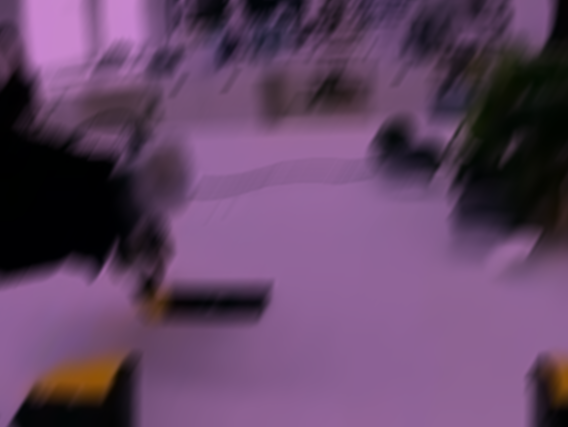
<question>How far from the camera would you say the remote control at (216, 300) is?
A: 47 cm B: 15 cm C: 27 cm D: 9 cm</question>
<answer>A: 47 cm</answer>
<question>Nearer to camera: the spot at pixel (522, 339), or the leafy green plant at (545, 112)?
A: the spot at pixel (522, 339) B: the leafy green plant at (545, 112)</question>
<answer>A: the spot at pixel (522, 339)</answer>
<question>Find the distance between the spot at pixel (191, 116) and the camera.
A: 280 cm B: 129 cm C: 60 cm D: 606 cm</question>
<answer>A: 280 cm</answer>
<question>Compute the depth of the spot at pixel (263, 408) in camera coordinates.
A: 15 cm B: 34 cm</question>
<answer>B: 34 cm</answer>
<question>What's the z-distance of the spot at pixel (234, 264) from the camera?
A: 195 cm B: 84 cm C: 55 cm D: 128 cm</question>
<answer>C: 55 cm</answer>
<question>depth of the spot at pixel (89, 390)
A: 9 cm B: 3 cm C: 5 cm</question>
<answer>A: 9 cm</answer>
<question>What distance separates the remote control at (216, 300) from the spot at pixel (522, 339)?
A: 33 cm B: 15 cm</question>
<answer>A: 33 cm</answer>
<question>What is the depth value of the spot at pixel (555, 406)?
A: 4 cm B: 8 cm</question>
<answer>B: 8 cm</answer>
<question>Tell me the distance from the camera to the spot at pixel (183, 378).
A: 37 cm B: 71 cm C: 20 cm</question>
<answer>A: 37 cm</answer>
